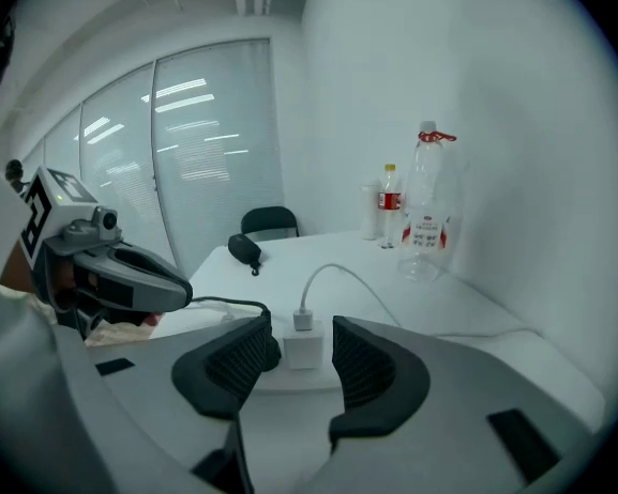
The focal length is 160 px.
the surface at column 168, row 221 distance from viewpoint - 113.4 centimeters.
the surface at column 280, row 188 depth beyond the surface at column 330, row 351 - 108.1 centimeters.
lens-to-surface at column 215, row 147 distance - 102.7 centimeters.
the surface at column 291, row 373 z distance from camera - 15.5 centimeters.
